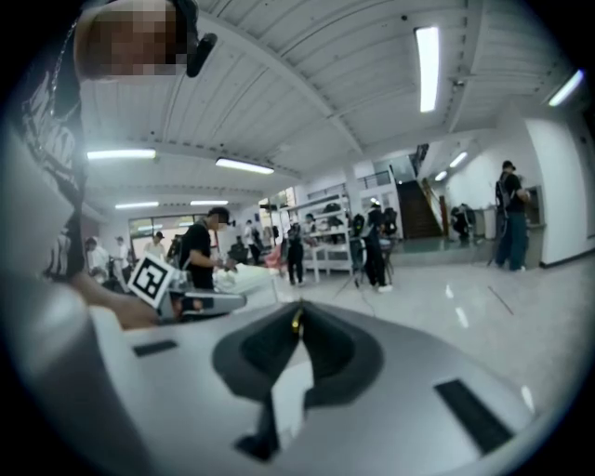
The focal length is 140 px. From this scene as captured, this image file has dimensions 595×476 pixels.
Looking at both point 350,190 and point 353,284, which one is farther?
point 350,190

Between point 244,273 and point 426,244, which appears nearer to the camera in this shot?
point 244,273

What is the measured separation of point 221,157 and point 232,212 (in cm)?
353.5

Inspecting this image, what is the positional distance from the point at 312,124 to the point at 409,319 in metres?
3.157

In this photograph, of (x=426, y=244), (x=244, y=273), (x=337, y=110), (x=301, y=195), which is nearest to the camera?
(x=244, y=273)

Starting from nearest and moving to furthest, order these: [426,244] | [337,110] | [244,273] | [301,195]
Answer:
[244,273] → [337,110] → [426,244] → [301,195]

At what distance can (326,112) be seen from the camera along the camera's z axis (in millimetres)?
1544

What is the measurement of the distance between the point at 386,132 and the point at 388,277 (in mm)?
2998

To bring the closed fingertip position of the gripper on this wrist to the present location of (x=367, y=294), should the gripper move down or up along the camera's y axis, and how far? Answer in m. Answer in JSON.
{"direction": "down", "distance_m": 0.925}

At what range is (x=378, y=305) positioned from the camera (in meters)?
1.655

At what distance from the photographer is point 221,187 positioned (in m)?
4.038

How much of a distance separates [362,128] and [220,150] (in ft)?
9.055

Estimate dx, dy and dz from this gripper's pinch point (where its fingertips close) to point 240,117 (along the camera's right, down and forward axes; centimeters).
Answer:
(-88.5, -175.6, 148.4)

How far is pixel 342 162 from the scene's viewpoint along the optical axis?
10.718 ft

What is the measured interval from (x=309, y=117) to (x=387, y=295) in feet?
10.047

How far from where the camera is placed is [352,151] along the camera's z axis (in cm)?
304.8

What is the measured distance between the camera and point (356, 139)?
2.590m

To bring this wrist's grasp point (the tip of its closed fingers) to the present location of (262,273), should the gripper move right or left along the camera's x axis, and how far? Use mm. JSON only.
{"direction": "left", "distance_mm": 406}

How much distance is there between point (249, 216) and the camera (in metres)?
5.377

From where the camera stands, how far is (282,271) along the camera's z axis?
4049 millimetres

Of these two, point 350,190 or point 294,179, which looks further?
point 294,179

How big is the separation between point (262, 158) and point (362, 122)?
2219 millimetres

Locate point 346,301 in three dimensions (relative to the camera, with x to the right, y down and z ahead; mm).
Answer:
(688, 1039, 1952)

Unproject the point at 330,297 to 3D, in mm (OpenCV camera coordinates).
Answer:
(494, 1070, 2206)

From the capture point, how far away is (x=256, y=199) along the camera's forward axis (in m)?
5.188

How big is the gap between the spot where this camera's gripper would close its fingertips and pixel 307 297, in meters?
2.487

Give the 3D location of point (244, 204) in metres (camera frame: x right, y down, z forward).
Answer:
(-2.301, -1.199, 5.293)
